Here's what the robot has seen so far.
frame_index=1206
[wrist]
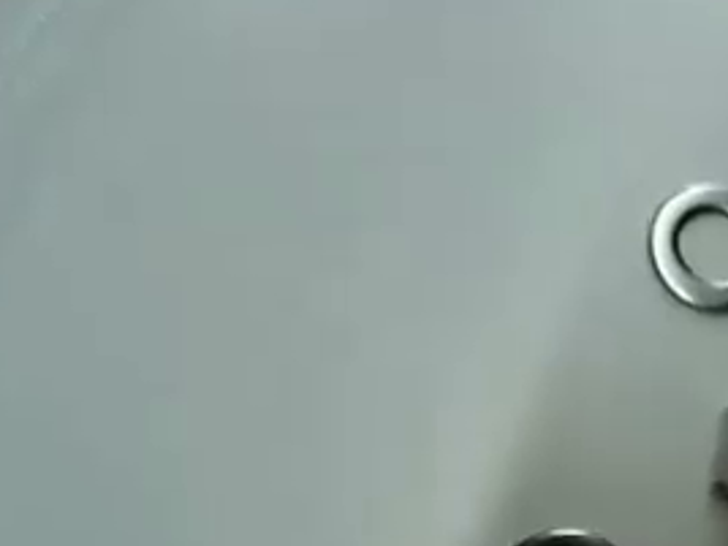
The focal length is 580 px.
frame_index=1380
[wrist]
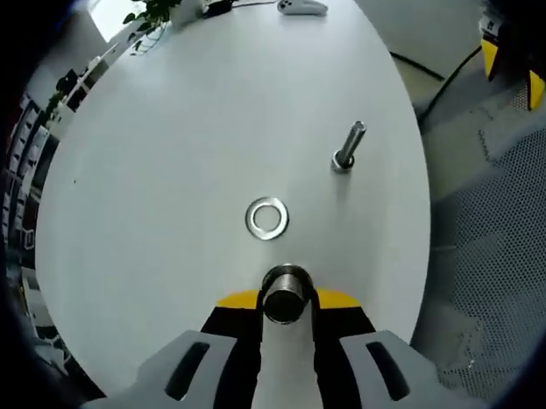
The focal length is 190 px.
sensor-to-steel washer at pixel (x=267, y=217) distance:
160 millimeters
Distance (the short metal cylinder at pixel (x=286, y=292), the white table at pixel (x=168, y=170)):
184 millimeters
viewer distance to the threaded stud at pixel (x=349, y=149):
129 millimeters
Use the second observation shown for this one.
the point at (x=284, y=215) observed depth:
158 millimeters
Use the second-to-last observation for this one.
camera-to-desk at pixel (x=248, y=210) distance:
190 millimeters
